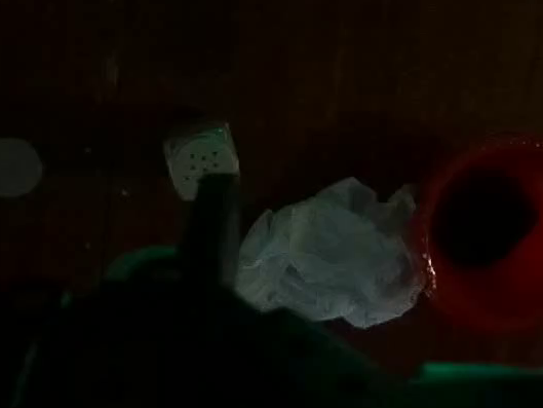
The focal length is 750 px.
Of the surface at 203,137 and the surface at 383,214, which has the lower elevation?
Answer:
The surface at 383,214.
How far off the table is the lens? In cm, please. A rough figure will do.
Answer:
56 cm.
